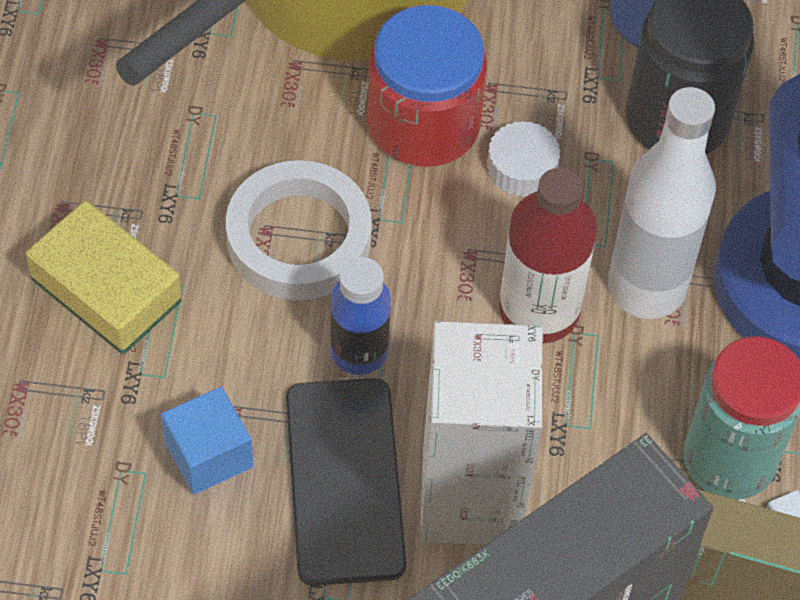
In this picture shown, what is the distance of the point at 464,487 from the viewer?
147.1 cm

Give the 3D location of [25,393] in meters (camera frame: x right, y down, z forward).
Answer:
(-0.270, 0.067, 1.599)

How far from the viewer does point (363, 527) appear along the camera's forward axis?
5.071 ft

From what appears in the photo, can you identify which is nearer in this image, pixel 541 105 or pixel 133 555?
pixel 133 555

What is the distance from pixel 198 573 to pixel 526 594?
389mm

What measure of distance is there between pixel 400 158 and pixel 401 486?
27.2 centimetres

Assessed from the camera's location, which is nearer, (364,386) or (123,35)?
(364,386)

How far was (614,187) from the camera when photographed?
5.589 ft

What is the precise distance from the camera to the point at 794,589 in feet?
4.571

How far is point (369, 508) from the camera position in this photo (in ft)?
5.095

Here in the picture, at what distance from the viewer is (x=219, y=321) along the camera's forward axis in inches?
64.32

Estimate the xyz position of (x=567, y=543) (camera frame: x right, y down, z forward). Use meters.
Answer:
(0.092, 0.134, 1.221)

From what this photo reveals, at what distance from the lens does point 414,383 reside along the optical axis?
1.613 meters

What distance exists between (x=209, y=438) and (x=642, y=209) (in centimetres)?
33.8

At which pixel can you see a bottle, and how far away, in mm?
(360, 317), 1547 mm

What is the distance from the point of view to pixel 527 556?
1.217 metres

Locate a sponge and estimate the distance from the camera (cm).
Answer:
[104,276], 160.4 cm

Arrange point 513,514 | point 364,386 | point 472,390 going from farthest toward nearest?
point 364,386 → point 513,514 → point 472,390

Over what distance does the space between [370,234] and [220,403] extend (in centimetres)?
19.2
